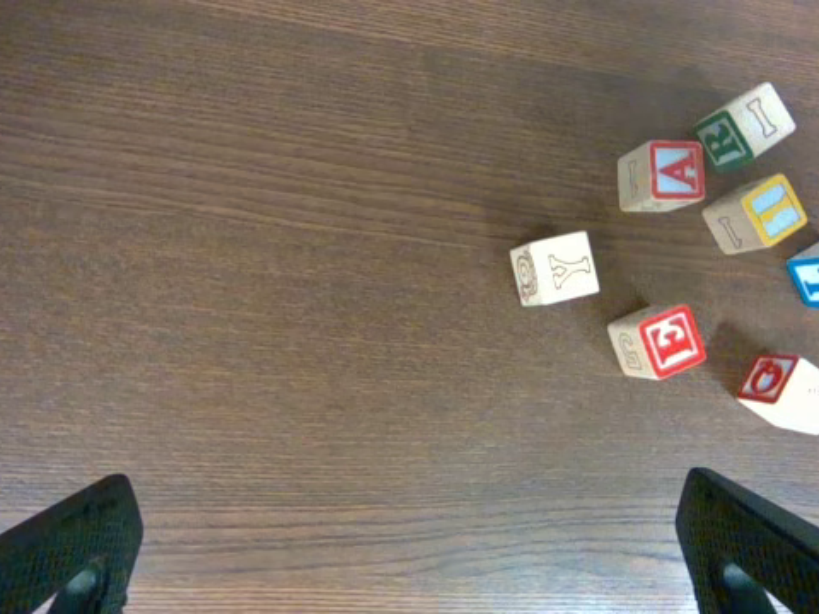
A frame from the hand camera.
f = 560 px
Shove the bird block seen at (749,125) away from the pale block seen at (553,261): does it go right or left in this picture? Answer: right
Are both of these false from the camera's view: 'the bird block seen at (749,125) is right of the gripper' and 'the gripper is left of the bird block seen at (749,125)'? Answer: no
After mirroring the image top-to-bottom, on which side of the gripper, left or right, would the pale block seen at (553,261) sit? Answer: right
